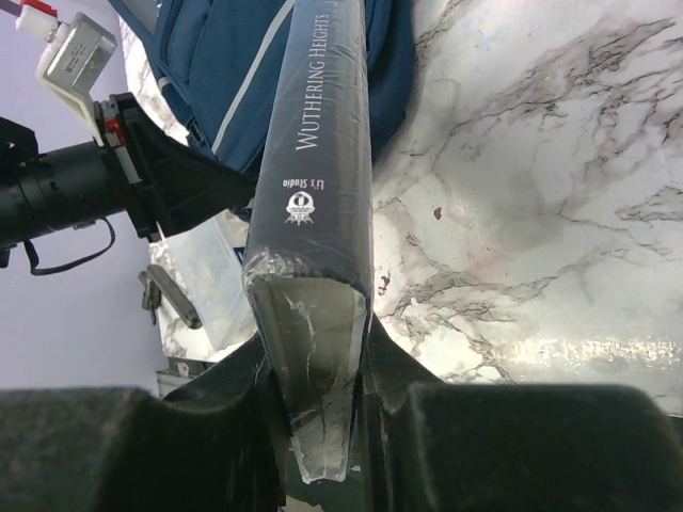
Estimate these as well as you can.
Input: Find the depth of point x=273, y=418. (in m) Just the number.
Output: 0.095
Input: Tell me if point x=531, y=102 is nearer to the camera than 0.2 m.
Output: No
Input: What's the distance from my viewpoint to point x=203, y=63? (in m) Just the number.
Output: 0.440
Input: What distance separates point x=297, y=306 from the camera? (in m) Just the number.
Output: 0.064
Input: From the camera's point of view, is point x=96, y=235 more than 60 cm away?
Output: Yes
